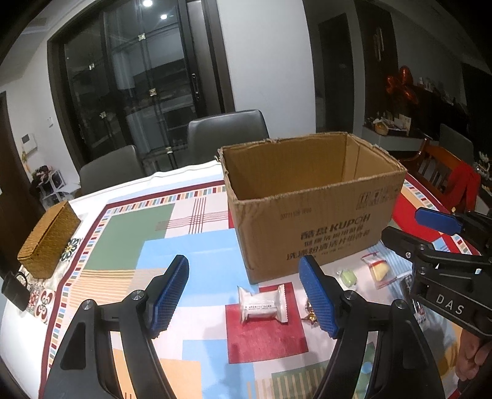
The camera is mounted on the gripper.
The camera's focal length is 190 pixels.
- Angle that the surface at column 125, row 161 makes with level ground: 62 degrees
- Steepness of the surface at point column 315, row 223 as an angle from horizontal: 88 degrees
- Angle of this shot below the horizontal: 35 degrees
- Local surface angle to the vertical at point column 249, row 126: 25 degrees
